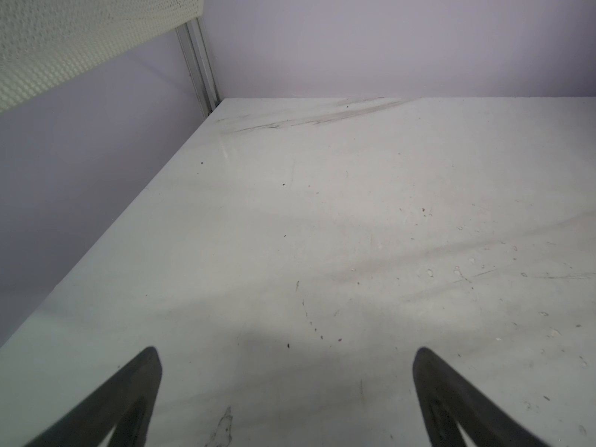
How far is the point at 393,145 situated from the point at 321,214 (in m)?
0.133

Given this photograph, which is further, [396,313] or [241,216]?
[241,216]

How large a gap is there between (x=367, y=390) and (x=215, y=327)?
0.103 m

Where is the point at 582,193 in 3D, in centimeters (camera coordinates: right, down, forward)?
(24.5, -2.5, 22.4)

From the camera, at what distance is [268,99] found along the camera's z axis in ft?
1.375

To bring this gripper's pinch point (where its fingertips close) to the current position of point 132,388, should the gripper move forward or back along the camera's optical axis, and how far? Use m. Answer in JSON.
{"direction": "back", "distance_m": 0.018}

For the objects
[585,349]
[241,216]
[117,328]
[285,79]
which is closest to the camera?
[585,349]

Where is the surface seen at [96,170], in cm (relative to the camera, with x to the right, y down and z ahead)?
(-22.7, -5.6, 27.4)

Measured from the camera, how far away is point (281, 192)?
10.28 inches

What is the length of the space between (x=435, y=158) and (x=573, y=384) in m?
0.198

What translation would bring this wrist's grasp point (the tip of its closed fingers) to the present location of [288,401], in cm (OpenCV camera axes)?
(-0.3, 4.5, 4.8)

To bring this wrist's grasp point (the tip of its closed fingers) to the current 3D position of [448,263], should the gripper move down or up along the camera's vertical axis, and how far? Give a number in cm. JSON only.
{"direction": "up", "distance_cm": 2.2}

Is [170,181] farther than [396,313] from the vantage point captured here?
Yes

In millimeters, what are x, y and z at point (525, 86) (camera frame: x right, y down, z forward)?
(307, -174, 348)

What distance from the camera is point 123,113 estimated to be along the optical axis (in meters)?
0.304

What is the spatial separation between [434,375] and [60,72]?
8.58 inches

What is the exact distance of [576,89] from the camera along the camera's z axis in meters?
0.337

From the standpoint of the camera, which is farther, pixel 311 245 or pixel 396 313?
pixel 311 245

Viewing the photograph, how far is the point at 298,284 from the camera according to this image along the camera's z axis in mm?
190

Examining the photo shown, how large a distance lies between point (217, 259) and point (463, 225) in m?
0.208

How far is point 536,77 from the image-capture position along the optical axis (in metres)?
0.339

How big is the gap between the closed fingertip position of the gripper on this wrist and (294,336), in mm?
73

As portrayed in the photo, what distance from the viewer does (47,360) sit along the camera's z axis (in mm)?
168

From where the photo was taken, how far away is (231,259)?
21.1cm

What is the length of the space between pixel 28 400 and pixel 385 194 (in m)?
0.301

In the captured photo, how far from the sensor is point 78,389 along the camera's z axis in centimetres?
15.6

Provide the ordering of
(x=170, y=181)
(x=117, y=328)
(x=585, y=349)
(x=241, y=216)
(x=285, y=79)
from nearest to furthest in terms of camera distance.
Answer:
(x=585, y=349)
(x=117, y=328)
(x=241, y=216)
(x=170, y=181)
(x=285, y=79)
